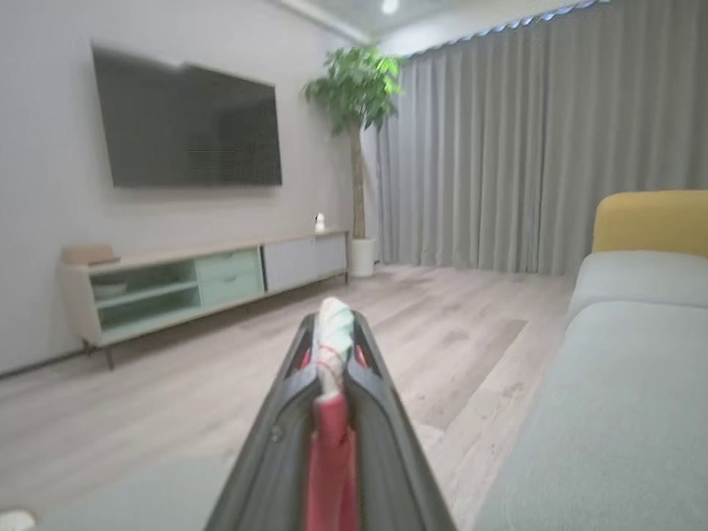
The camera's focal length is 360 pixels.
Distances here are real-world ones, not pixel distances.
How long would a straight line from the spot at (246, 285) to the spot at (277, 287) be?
Estimated: 0.26 m.

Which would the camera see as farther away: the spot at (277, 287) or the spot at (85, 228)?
Farther: the spot at (277, 287)

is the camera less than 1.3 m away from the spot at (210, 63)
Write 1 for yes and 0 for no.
0

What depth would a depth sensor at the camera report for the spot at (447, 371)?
The spot at (447, 371) sits about 1.51 m away.

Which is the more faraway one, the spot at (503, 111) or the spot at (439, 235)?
The spot at (439, 235), I'd say.

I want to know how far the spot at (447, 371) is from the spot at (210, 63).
About 2.33 m, straight-line.

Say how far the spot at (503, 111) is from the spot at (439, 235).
About 1.18 m, straight-line.

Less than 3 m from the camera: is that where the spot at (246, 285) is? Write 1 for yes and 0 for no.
1

